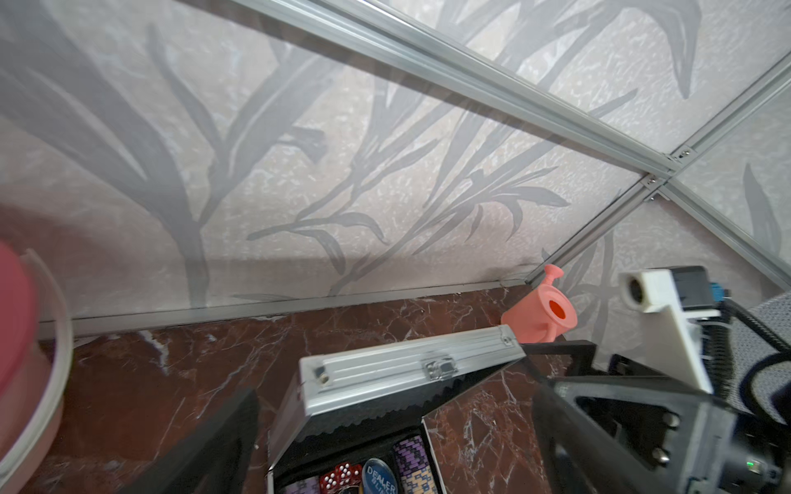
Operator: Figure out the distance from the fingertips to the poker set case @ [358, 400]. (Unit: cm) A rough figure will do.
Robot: 10 centimeters
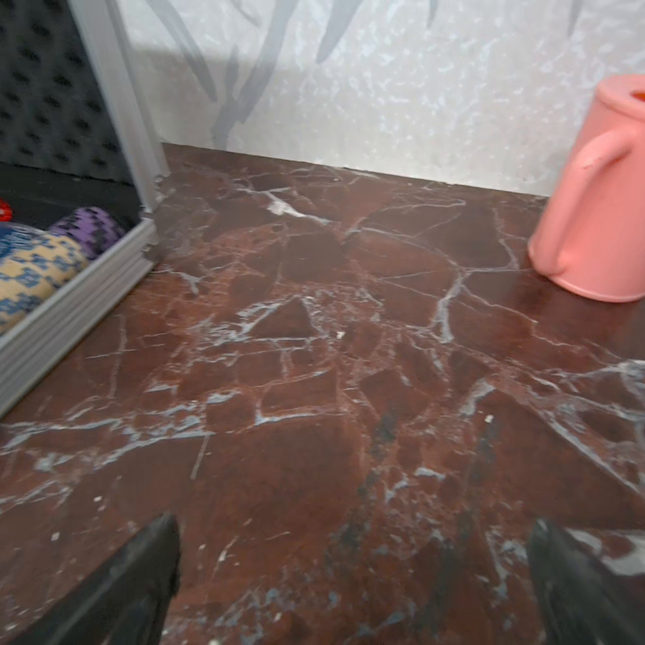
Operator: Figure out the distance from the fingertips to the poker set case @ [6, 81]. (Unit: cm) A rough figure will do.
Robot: 35 centimeters
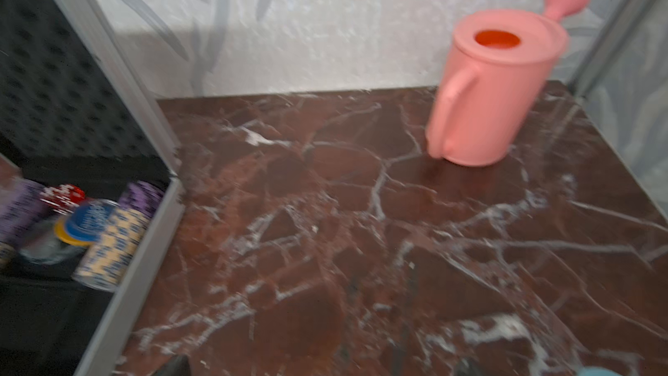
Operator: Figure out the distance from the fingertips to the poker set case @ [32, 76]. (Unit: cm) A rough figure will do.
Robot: 35 centimeters
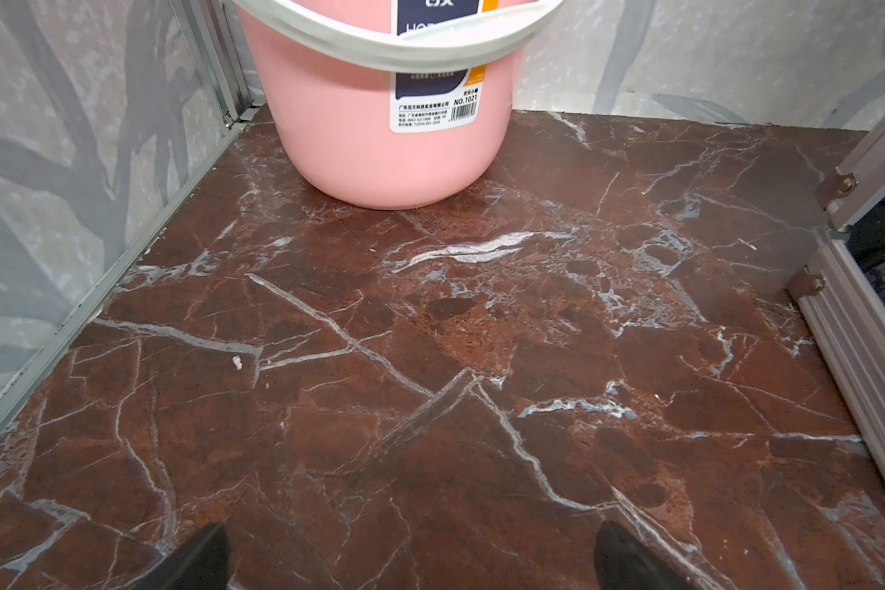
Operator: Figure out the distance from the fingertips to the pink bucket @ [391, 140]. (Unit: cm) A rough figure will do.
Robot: 19 centimeters
